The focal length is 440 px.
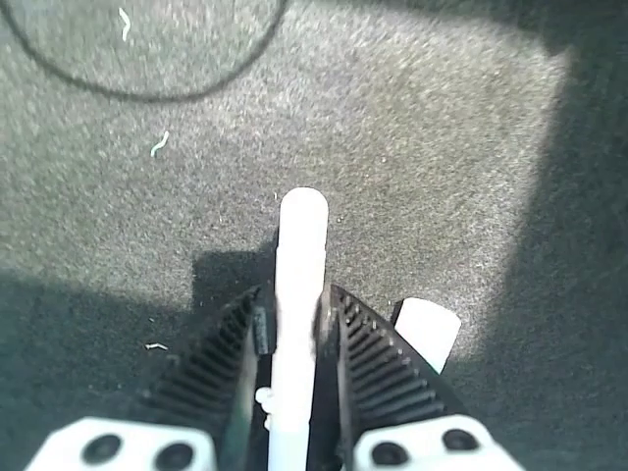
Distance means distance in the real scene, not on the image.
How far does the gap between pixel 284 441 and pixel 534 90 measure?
14.4 centimetres

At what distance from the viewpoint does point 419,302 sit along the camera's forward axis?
163 millimetres

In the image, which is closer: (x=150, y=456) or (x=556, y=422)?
(x=150, y=456)

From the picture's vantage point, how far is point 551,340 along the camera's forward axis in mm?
170

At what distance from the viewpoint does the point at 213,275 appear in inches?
6.36

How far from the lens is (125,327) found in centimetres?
16.3

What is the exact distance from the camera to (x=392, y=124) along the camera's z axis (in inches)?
6.09

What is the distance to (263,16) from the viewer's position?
0.146m

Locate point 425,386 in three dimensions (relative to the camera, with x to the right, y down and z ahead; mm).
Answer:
(24, 32, 92)

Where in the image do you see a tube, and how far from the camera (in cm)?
(429, 329), 16.3 cm

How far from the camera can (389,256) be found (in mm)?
163

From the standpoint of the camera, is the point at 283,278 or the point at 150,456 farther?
the point at 283,278

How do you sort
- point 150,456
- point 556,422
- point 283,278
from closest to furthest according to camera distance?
point 150,456, point 283,278, point 556,422

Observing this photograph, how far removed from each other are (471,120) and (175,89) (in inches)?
4.00

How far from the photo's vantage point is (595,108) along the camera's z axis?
15.6cm

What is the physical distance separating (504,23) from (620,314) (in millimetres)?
116

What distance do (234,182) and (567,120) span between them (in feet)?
0.390

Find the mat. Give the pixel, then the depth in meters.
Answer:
(461, 137), 0.156 meters

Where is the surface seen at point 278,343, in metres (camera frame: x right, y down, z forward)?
(-0.009, 0.035, 0.134)

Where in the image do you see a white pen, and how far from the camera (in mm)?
(301,231), 128 mm
